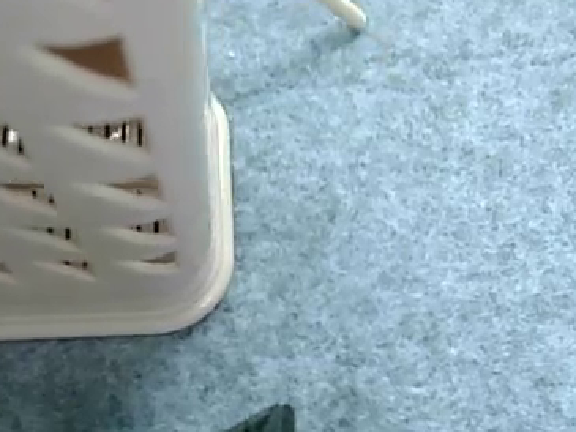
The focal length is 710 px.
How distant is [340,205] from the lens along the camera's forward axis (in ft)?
0.620

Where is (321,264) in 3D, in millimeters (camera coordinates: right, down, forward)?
(8, 12, 181)

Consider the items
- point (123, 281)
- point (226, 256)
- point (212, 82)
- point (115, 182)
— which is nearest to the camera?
point (115, 182)

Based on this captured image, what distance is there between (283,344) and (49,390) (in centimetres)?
5.3

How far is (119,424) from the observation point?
0.159m

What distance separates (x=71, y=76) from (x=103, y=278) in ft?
0.212

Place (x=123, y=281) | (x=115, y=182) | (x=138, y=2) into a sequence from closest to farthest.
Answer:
(x=138, y=2)
(x=115, y=182)
(x=123, y=281)

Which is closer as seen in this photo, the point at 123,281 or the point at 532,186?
the point at 123,281

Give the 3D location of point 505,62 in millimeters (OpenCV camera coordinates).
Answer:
(66, -47, 217)

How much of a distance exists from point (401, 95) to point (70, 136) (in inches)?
4.94

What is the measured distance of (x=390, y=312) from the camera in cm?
17.6

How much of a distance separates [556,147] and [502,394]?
7.7cm

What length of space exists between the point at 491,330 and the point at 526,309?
0.012 metres

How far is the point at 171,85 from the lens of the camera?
9.5 centimetres

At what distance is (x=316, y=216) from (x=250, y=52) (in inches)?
2.14

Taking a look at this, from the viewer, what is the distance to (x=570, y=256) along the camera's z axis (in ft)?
0.619

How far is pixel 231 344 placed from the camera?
6.67 inches

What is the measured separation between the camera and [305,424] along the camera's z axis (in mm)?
162

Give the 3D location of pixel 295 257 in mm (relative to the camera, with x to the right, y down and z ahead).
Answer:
(2, 11, 181)

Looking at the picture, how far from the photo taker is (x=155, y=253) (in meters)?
0.138

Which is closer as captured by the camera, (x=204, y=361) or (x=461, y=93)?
(x=204, y=361)

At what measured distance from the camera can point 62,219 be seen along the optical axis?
0.404 ft

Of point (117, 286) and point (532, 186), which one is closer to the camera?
point (117, 286)
